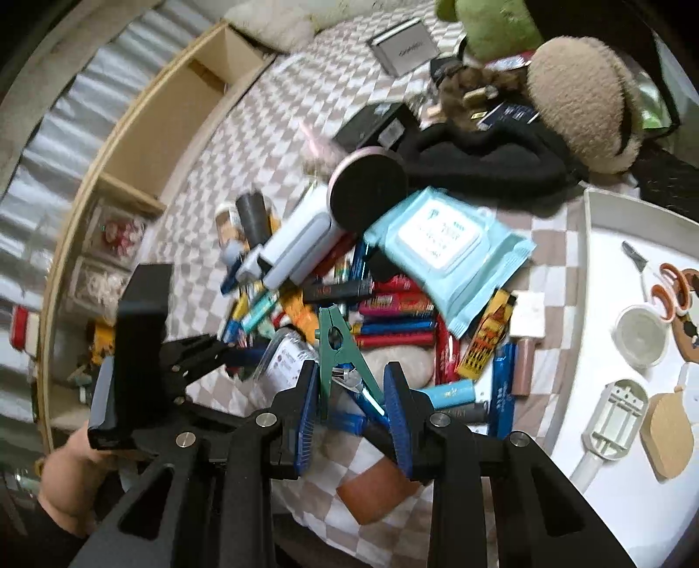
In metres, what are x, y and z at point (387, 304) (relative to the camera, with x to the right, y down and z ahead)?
(0.034, 0.004, 0.258)

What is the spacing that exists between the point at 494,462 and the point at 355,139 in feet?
1.12

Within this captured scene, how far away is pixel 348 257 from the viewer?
31.1cm

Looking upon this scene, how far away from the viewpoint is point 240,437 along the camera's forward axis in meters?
0.07

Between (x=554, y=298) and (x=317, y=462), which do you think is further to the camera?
(x=317, y=462)

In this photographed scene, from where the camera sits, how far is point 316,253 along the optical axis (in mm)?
302

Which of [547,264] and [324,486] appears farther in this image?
[324,486]

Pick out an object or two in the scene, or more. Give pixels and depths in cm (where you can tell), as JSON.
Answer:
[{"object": "beige plush", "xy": [586, 100]}, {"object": "black cloth", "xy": [481, 153], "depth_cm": 22.4}, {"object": "white tray", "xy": [591, 272]}, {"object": "green clip", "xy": [339, 345]}, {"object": "blue wipes pack", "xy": [441, 240], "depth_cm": 22.3}, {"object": "brown card", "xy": [376, 491], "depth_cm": 19.5}]

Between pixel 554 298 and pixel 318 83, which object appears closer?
pixel 554 298

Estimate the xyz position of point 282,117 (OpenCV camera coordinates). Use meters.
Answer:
(-0.161, -0.419, 0.501)

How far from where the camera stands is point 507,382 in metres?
0.18

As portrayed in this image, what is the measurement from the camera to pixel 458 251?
212 mm

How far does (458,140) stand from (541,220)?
4.74 inches

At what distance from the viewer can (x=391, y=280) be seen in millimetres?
270

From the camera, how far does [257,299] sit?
35.2 centimetres

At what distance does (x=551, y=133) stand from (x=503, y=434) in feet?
0.91

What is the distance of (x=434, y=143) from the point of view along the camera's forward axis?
25.9cm

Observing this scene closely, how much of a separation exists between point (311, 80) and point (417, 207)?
559 mm
